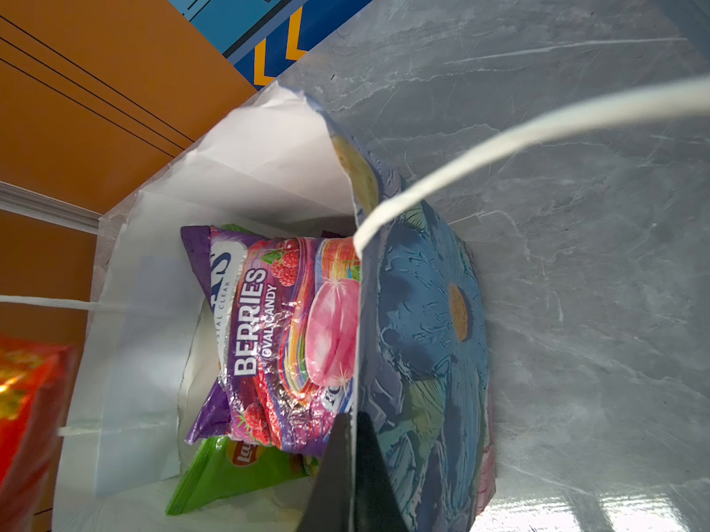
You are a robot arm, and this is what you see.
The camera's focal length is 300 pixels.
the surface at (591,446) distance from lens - 25 cm.
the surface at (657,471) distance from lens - 23 cm.
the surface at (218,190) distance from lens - 16 cm.
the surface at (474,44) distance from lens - 38 cm.
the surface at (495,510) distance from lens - 28 cm.
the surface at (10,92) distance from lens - 51 cm.
